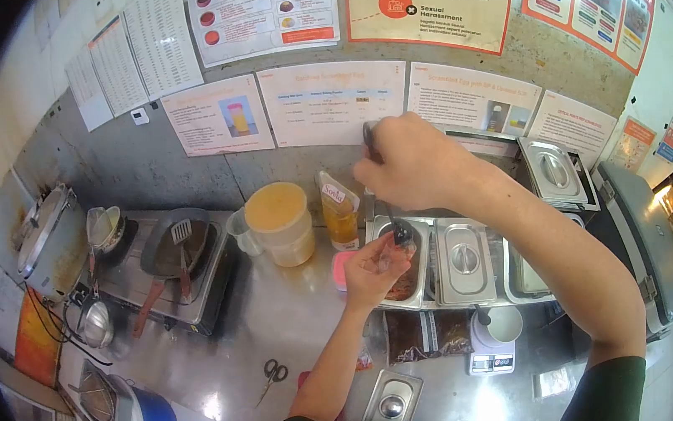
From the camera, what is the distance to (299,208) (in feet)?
2.050

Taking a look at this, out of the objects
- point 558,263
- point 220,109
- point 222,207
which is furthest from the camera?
point 222,207

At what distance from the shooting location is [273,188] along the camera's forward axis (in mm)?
656

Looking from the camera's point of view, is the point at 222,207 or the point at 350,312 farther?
the point at 222,207

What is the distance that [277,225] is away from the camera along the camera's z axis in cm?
60.3

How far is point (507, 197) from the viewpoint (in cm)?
15.0

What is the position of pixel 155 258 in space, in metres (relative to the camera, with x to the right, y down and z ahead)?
(-0.551, 0.132, 0.623)

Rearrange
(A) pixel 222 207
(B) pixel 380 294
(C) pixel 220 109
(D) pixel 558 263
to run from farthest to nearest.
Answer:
(A) pixel 222 207 > (C) pixel 220 109 > (B) pixel 380 294 > (D) pixel 558 263

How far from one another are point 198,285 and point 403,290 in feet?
1.716

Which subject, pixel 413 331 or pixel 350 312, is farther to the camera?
pixel 413 331

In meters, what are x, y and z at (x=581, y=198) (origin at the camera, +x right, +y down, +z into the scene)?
(0.539, -0.038, 0.375)

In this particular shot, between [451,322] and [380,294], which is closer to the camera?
[380,294]

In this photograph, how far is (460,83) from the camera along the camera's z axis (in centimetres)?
42.3

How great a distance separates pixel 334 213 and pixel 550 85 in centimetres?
62.3

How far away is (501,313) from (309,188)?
615 millimetres

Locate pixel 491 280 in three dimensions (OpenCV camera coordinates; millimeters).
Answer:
(290, 129, 406)

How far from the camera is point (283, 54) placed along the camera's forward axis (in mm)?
424

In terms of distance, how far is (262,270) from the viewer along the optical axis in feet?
2.791

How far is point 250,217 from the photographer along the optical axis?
0.621m

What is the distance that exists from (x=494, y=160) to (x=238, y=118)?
2.076 ft

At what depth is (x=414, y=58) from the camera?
1.333 feet

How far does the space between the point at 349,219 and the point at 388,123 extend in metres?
0.514

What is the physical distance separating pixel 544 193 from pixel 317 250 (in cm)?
67.9
